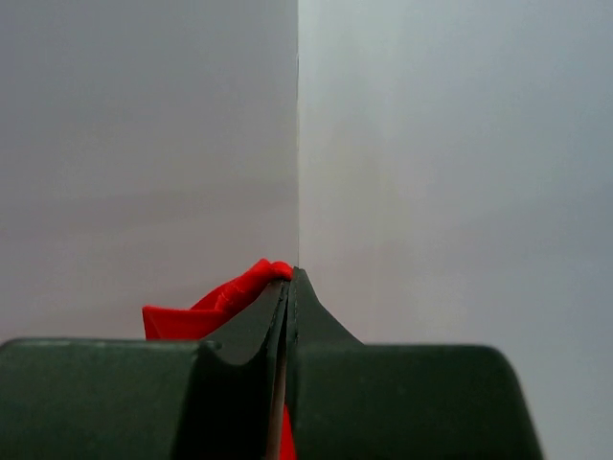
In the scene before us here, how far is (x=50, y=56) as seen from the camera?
0.507 meters

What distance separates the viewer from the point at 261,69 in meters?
0.642

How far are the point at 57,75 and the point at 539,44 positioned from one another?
1.904ft

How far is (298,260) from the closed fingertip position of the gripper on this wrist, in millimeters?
631

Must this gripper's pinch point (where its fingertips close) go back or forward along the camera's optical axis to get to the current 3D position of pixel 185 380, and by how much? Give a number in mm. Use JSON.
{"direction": "back", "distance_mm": 116}

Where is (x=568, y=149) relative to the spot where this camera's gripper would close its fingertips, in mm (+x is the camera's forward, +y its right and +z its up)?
(133, 206, 83)

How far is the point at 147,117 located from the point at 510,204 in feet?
1.710

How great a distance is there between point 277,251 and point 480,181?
1.523 feet

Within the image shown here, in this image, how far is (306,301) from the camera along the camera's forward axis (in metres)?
0.106

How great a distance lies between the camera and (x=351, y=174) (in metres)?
0.558

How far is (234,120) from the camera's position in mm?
644

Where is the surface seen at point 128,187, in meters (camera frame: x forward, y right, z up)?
(0.596, -0.284, 0.077)

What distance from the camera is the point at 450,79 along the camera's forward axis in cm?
37.0

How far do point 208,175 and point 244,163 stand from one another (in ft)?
0.226

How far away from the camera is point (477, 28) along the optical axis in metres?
0.335

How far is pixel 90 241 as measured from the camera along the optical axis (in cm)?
59.1

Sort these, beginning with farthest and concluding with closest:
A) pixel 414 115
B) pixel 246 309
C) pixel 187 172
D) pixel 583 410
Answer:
pixel 187 172, pixel 414 115, pixel 583 410, pixel 246 309

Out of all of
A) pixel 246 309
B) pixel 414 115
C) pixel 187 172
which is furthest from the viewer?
pixel 187 172

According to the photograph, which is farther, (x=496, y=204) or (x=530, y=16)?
(x=496, y=204)

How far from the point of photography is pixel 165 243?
64.6 cm

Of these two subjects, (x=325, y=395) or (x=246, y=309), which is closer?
(x=325, y=395)

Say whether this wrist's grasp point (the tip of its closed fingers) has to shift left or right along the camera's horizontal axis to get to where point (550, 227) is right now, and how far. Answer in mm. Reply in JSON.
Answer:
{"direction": "right", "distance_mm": 207}

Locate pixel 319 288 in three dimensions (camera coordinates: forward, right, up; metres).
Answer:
(0.715, 0.024, -0.101)

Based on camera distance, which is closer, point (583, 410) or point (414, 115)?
point (583, 410)

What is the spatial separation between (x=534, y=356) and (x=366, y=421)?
38.1 cm

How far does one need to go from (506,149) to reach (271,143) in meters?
0.440

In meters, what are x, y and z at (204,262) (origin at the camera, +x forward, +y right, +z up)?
(0.688, -0.188, -0.048)
